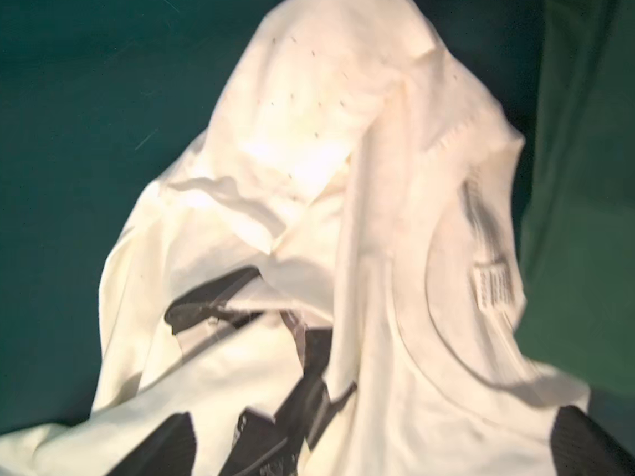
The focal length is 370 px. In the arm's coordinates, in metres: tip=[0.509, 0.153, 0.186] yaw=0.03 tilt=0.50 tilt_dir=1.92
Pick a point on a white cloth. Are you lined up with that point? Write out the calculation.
White cloth: pixel (343, 177)
Where the gripper would land: (393, 306)
Offset right in the picture ≈ -0.033 m
Offset up in the picture ≈ 0.082 m
Picture right, in the arm's axes = (cos(yaw), sin(yaw)) = (cos(0.03), sin(0.03)) = (1.000, 0.030)
Picture up, in the arm's axes = (-sin(yaw), cos(yaw)) = (-0.030, 1.000)
Move = offset right * picture right + offset up * picture up = -0.033 * (1.000, 0.030) + 0.082 * (-0.030, 1.000) = (-0.035, 0.081) m
Target = tip + move = (0.509, 0.153) + (-0.035, 0.081) = (0.474, 0.234) m
Distance to move = sqrt((-0.035)^2 + 0.081^2) = 0.088 m
Lined up (within 0.02 m)? 0.088 >= 0.02, so no
